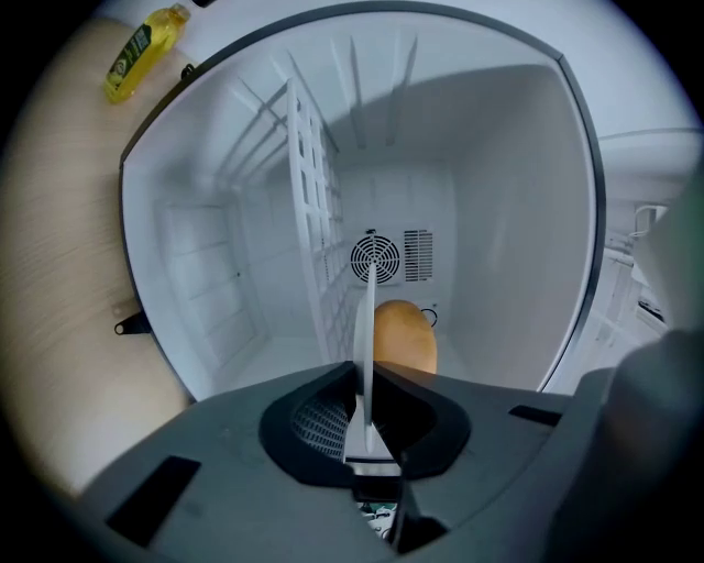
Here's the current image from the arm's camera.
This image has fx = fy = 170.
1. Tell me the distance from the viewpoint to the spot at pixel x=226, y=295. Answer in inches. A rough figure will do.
9
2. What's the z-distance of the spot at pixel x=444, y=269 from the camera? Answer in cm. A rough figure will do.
26
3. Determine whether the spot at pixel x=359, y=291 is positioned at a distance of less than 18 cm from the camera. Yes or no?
No.
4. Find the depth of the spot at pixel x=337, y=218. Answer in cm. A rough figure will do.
20
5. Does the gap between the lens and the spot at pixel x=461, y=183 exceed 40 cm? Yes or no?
No.
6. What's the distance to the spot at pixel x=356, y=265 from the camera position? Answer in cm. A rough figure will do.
26
